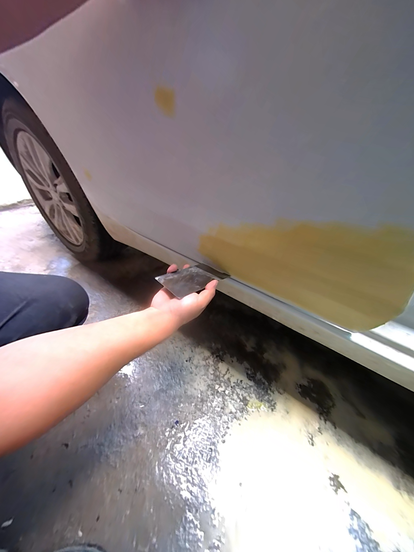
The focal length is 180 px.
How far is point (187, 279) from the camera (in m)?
0.361
